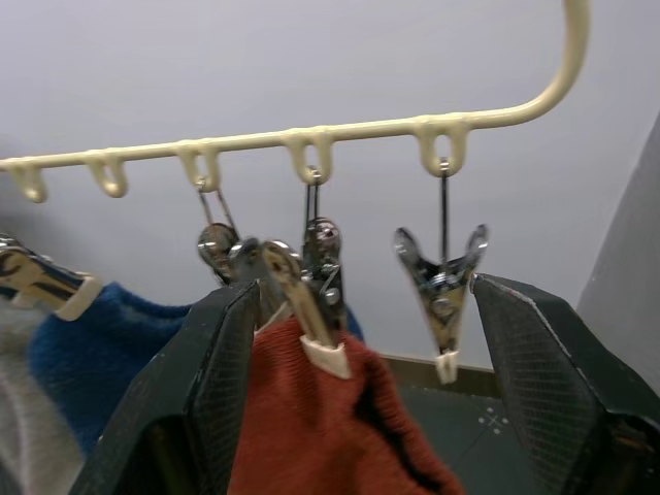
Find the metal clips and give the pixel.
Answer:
(442,284)

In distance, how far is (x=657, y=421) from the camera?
0.190 feet

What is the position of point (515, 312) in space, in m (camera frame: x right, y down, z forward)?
(0.040, 0.014, 0.086)

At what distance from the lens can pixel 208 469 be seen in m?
0.067

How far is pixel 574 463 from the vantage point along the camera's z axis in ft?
0.212

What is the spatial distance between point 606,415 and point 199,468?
0.064m

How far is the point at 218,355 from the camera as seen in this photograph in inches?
2.84

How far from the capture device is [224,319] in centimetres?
8.0

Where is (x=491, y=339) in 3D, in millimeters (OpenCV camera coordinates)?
(40, 23, 99)

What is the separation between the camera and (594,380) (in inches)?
2.52

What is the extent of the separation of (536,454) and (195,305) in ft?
0.247

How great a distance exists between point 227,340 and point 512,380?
0.061m

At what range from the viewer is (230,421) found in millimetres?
77

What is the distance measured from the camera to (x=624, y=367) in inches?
2.62

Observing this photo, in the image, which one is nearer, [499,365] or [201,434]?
[201,434]
